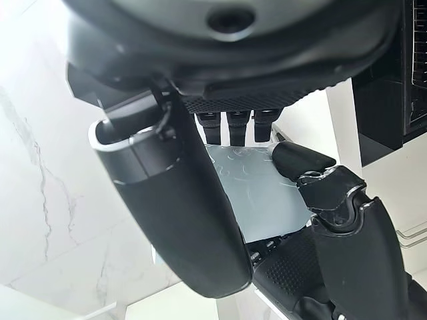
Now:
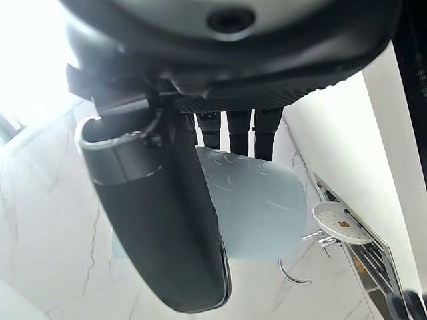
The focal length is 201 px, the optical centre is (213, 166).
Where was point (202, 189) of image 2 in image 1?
on the gripper
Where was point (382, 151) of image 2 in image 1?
hidden
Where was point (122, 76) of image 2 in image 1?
on the gripper
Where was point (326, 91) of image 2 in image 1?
hidden
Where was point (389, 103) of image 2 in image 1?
hidden
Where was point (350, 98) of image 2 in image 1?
hidden
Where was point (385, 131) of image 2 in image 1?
hidden
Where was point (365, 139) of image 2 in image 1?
hidden
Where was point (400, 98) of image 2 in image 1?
hidden
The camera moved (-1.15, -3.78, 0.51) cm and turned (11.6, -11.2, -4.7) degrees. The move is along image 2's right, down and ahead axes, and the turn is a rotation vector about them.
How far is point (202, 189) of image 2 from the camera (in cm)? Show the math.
In image 1: it moves with the camera, so can't triangulate
Depth ≈ 7.4 cm
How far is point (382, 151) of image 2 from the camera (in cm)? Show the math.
In image 1: hidden, so can't triangulate
Depth ≈ 26.3 cm
